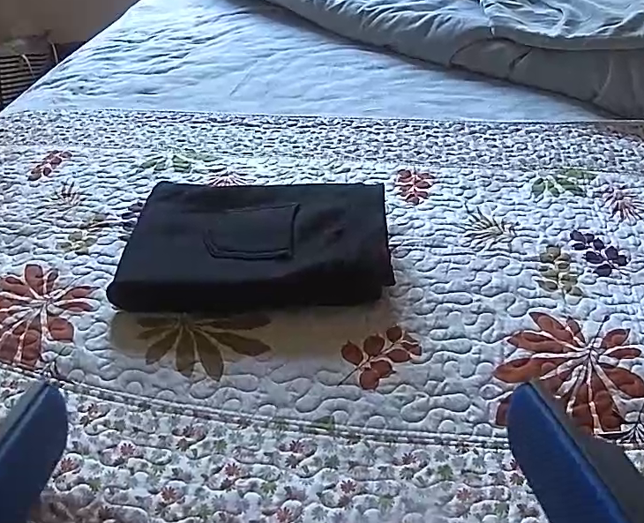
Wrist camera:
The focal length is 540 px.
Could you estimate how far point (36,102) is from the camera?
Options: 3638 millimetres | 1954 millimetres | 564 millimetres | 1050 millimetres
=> 1050 millimetres
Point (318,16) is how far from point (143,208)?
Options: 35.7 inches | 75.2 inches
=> 35.7 inches
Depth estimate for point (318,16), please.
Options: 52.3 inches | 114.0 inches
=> 52.3 inches
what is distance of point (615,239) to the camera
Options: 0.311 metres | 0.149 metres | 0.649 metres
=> 0.649 metres
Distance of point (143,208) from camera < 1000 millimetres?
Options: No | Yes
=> Yes
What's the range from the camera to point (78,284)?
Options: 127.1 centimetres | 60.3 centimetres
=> 60.3 centimetres
